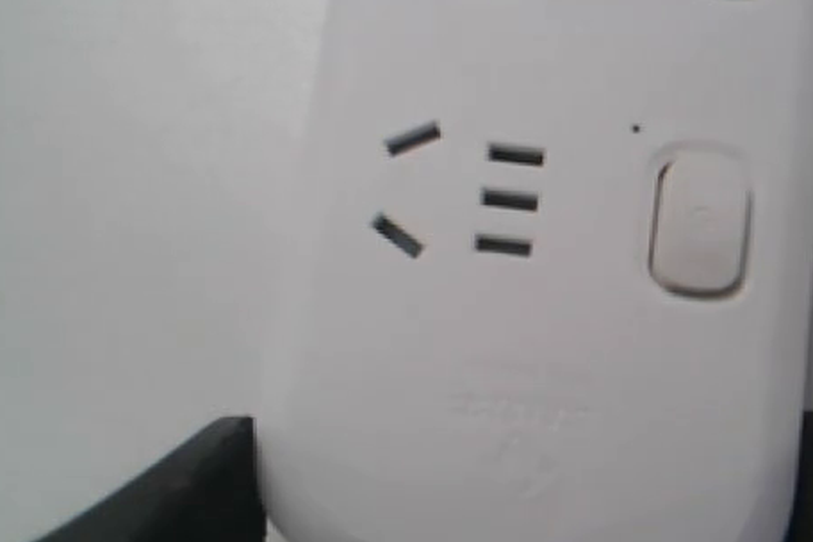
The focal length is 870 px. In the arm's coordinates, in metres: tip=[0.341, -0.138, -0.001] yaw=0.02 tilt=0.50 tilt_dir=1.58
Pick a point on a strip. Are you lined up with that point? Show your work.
Strip: at (539, 337)
Spot straight below the gripper: (527, 513)
Error right in the image ≈ 0.000 m
Error up in the image ≈ 0.022 m
Image right, in the arm's axes = (cos(yaw), sin(yaw)) = (cos(0.02), sin(0.02)) = (1.000, 0.020)
Image up, in the arm's axes = (-sin(yaw), cos(yaw)) = (-0.020, 1.000)
Move = error right × image right + error up × image up = 0.000 × (1.000, 0.020) + 0.022 × (-0.020, 1.000) = (0.000, 0.022) m
Target = tip + move = (0.341, -0.138) + (0.000, 0.022) = (0.341, -0.116) m
Distance to move = √(0.000² + 0.022²) = 0.022 m
Lined up (within 0.02 m)? 0.022 ≥ 0.02, so no
